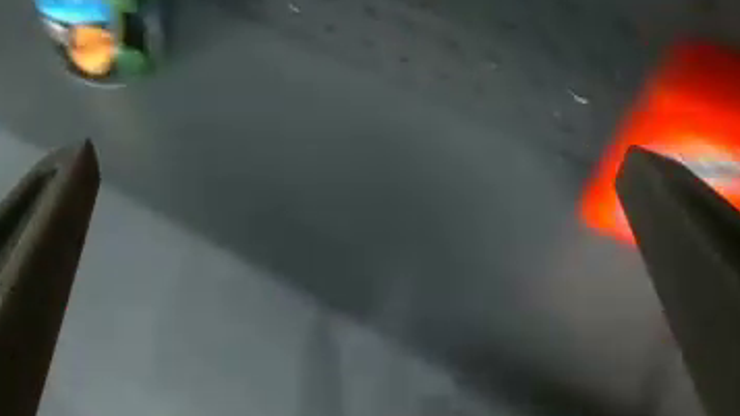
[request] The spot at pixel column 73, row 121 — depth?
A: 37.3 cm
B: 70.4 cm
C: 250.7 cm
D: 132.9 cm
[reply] A
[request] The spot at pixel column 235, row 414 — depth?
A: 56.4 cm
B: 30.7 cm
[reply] B
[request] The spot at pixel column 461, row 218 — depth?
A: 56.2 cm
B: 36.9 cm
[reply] B
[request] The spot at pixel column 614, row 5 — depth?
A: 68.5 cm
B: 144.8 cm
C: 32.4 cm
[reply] C
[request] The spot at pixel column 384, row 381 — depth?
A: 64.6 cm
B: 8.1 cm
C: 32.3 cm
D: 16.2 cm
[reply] C
